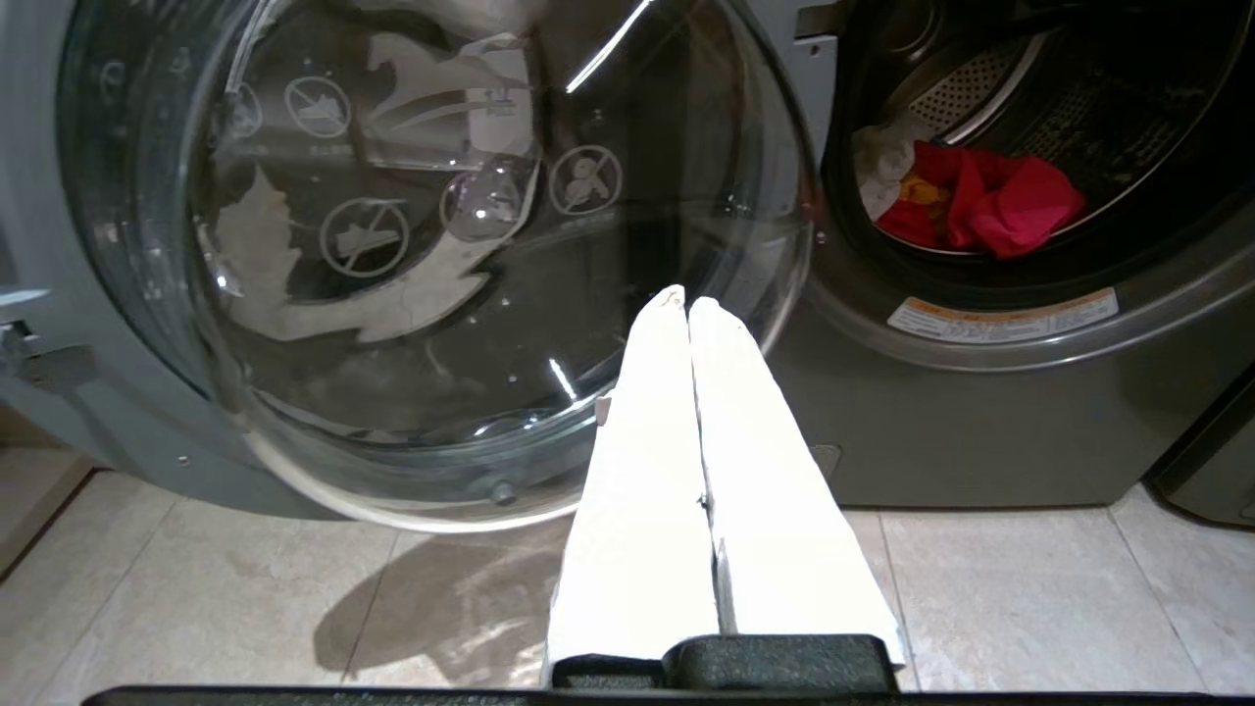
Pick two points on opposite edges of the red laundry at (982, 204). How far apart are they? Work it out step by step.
True size ≈ 11.2 cm
Edge pixels: (975, 249), (991, 152)
Size in the image = √((991 - 975)² + (249 - 152)²) = 98 px
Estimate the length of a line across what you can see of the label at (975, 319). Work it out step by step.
True size ≈ 24.0 cm
Edge pixels: (887, 323), (1117, 313)
Size in the image = √((1117 - 887)² + (323 - 313)²) = 230 px
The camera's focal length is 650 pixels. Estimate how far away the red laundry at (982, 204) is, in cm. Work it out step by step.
Distance from the camera = focal length · true size / size in the image = 650 · 11.2 / 98 = 74.3 cm
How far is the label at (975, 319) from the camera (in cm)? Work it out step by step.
Distance from the camera = focal length · true size / size in the image = 650 · 24.0 / 230 = 67.8 cm
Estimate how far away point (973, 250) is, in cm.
72.7
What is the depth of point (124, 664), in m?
0.760
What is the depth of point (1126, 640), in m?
0.766
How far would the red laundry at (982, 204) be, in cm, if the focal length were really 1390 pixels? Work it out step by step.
Distance from the camera = focal length · true size / size in the image = 1390 · 11.2 / 98 = 158.9 cm
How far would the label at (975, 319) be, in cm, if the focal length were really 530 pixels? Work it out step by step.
Distance from the camera = focal length · true size / size in the image = 530 · 24.0 / 230 = 55.3 cm
